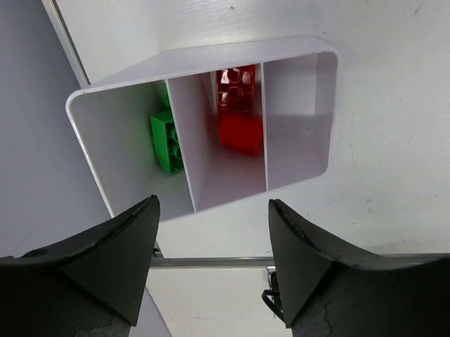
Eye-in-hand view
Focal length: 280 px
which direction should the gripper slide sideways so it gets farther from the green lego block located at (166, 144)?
Right
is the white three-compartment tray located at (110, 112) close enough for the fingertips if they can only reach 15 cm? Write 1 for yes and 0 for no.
1
